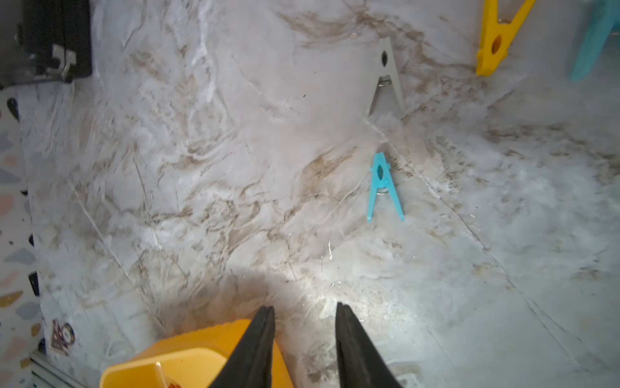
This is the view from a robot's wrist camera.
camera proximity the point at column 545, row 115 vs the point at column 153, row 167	The point at column 545, row 115
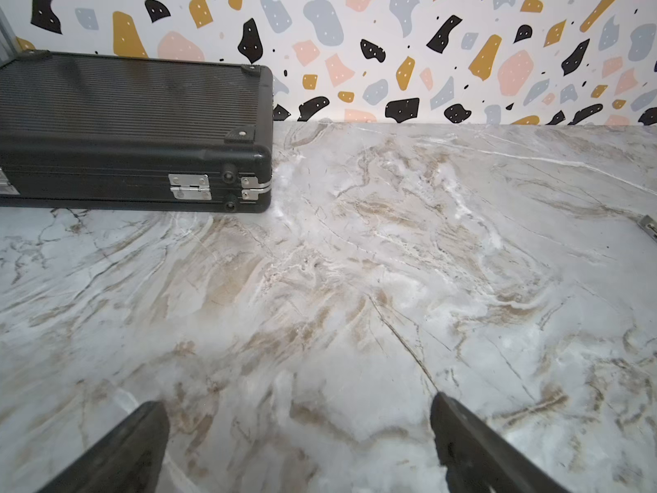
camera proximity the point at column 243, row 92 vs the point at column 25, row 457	The point at column 25, row 457
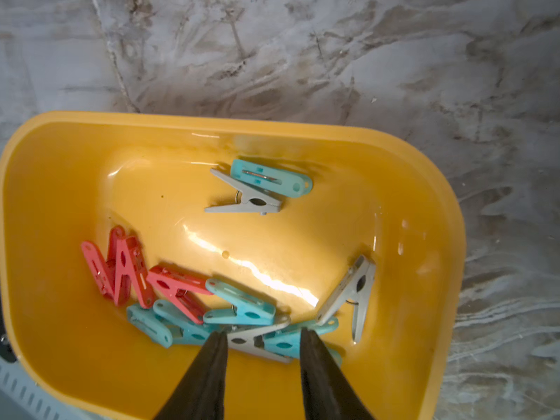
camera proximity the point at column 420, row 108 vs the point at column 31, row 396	The point at column 420, row 108
